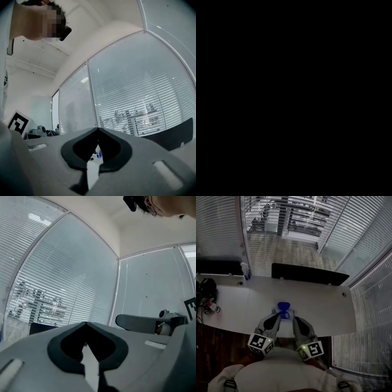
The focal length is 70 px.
depth to the surface at (49, 328) (centimetres) = 39.4
real distance the surface at (118, 286) to the surface at (112, 231) (centimetres) = 123.3
the surface at (44, 296) depth estimate (centimetres) = 40.3
depth reading for the surface at (112, 231) (centimetres) = 114.1
the surface at (118, 286) z-depth (centimetres) = 113.1
depth of the surface at (101, 302) (centimetres) = 87.3
nearer item, the surface at (41, 297) vs the surface at (104, 318) = surface at (41, 297)
